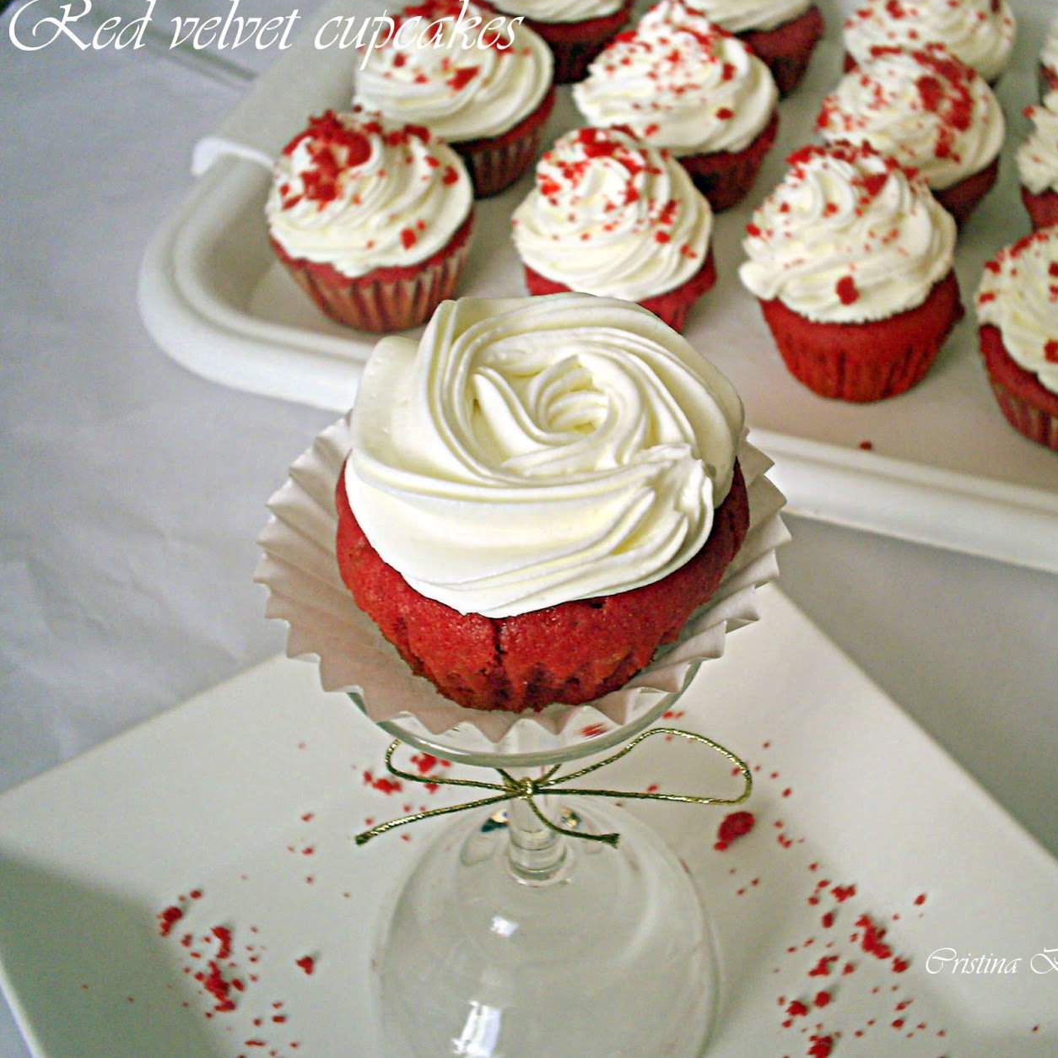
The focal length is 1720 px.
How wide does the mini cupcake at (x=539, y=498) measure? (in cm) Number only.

6.6

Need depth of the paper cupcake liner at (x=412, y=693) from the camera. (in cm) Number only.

27.7

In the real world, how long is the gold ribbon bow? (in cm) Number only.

7.0

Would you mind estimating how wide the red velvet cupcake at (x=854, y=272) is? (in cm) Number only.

6.7

